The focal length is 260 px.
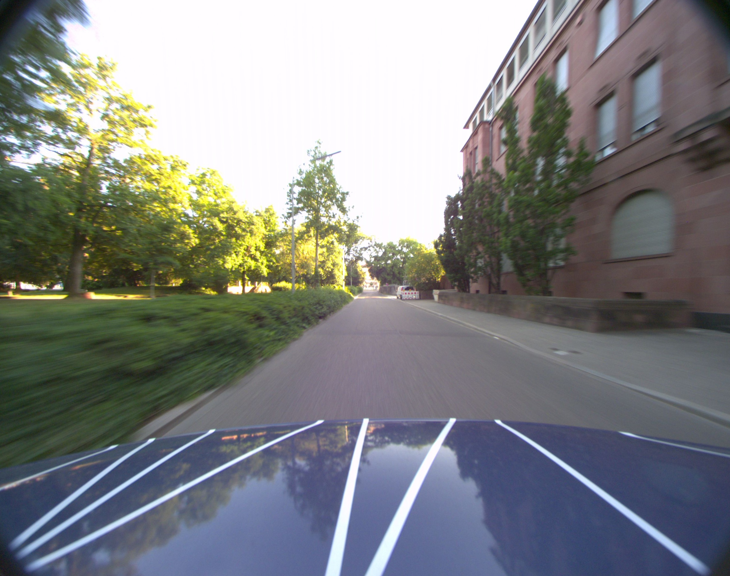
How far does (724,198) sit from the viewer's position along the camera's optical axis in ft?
23.2

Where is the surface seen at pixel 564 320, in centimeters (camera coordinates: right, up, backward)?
(689, -104, -890)

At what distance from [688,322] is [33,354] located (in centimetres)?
1440

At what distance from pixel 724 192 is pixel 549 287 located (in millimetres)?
5415

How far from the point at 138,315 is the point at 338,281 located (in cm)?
4661

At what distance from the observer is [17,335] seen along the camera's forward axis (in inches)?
131

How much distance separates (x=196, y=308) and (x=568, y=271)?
15.5 metres

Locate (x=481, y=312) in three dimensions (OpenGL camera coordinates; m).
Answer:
(6.95, -1.34, -15.51)

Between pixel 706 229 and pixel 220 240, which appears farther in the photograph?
pixel 220 240

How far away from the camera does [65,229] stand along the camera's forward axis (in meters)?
21.3

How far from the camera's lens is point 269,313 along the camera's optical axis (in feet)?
25.7

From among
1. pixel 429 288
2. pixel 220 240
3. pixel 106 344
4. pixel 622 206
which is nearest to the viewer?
pixel 106 344

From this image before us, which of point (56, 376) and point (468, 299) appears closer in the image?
point (56, 376)

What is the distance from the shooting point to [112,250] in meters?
27.8

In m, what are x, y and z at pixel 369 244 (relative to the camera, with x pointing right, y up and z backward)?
(0.87, 12.80, -70.71)

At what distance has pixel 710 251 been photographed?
290 inches

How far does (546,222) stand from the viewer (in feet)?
37.6

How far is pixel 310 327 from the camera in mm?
9812

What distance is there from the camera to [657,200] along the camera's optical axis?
8.95 m

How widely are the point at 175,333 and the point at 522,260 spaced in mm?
12271

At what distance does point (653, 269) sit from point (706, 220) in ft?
6.19

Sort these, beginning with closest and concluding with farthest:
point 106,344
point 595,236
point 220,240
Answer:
point 106,344, point 595,236, point 220,240

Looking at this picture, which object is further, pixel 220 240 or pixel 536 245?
pixel 220 240
